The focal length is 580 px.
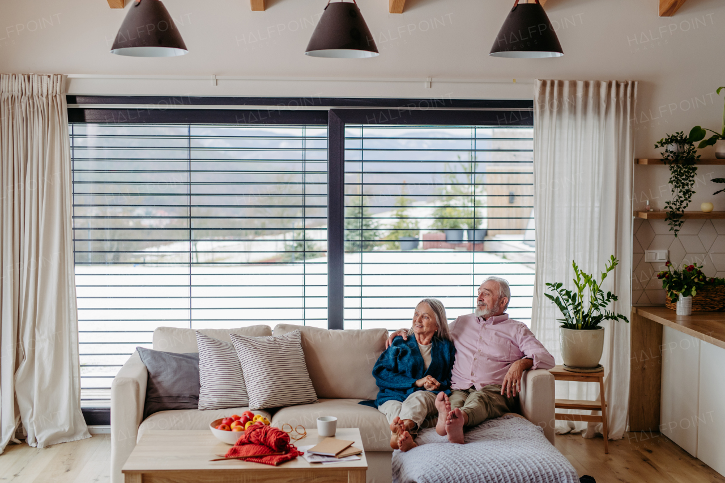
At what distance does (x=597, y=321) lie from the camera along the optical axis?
12.1 ft

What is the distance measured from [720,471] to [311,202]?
9.93ft

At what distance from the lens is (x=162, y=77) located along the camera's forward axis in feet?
12.7

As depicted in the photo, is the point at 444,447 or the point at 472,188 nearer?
the point at 444,447

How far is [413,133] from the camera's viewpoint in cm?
407

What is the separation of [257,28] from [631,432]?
3836 millimetres

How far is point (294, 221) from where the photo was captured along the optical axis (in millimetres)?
4102

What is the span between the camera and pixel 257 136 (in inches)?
159

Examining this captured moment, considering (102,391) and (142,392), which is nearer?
(142,392)

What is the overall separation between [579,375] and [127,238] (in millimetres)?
3157

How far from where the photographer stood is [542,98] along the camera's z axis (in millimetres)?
3926

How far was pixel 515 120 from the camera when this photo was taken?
4074 millimetres

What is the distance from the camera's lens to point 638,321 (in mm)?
4059

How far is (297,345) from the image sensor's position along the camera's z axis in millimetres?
3463

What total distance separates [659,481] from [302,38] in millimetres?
3523

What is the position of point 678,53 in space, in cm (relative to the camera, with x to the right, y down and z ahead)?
(222, -132, 405)

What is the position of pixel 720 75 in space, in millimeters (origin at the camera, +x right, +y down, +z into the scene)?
(2518, -1172, 4070)

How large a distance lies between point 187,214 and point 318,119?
44.4 inches

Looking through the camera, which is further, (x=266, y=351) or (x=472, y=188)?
(x=472, y=188)

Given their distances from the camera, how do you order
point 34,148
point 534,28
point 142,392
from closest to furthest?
point 534,28 < point 142,392 < point 34,148

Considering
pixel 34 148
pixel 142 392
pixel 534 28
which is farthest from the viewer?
pixel 34 148

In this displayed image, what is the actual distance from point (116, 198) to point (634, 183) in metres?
3.63

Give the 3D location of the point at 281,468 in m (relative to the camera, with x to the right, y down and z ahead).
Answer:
(-0.33, 0.92, 2.35)
